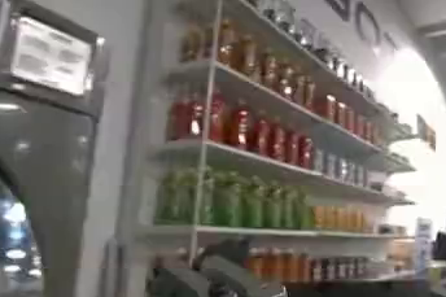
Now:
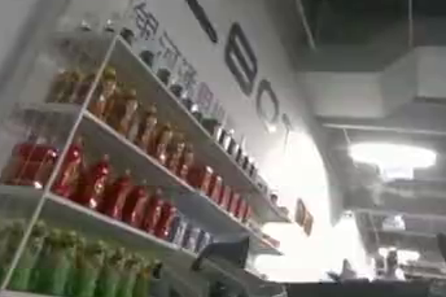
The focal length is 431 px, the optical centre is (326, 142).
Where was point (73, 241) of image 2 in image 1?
[235, 180]
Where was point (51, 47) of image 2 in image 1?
[171, 13]
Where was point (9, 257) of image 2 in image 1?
[192, 200]
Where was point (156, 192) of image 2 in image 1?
[290, 127]
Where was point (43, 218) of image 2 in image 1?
[208, 163]
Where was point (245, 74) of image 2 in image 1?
[339, 0]
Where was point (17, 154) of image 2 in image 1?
[172, 114]
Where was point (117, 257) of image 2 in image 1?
[272, 189]
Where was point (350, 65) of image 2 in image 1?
out of view
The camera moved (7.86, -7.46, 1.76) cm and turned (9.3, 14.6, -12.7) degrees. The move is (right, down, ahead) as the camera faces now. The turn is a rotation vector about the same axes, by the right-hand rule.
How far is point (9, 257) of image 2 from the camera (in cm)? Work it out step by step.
Match in image 1: (192, 200)
Lens distortion: too large to triangulate
Estimated depth ≈ 145.5 cm
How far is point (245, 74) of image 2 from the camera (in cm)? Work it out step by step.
Match in image 1: (339, 0)
Lens distortion: small
With the camera's turn undone = (339, 0) rotated by (-9.3, -14.6, 12.7) degrees = (253, 66)
Shift in x = 253 - 245 = 8 px, too small to triangulate
Estimated depth ≈ 383.9 cm
